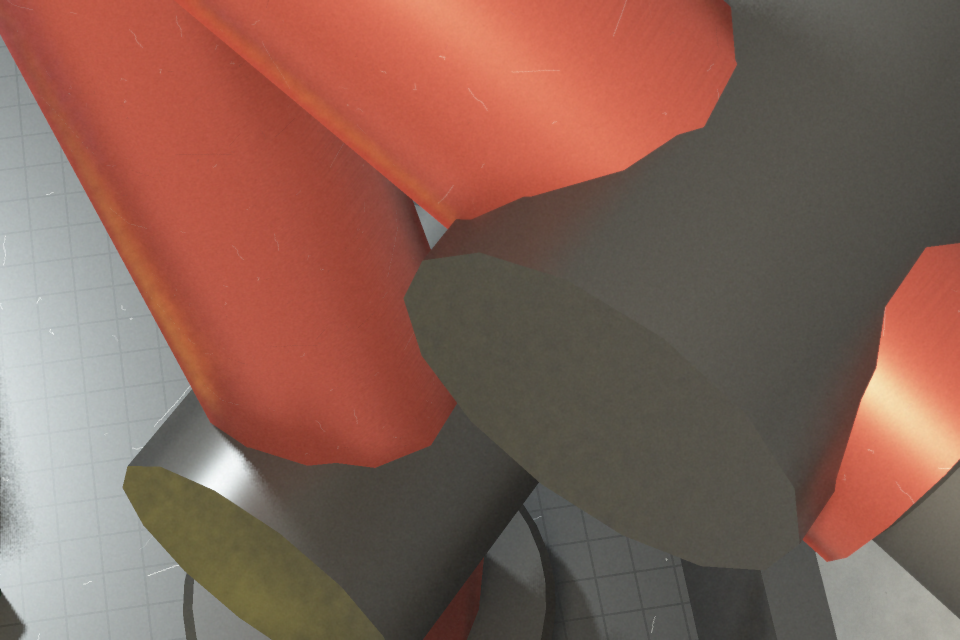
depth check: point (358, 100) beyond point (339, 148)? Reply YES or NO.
NO
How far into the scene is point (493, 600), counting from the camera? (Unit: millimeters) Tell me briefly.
I'd estimate 872 mm.
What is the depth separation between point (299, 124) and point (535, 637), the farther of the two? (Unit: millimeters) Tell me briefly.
About 282 mm.
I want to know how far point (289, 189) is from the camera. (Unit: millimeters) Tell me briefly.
Depth: 596 mm.
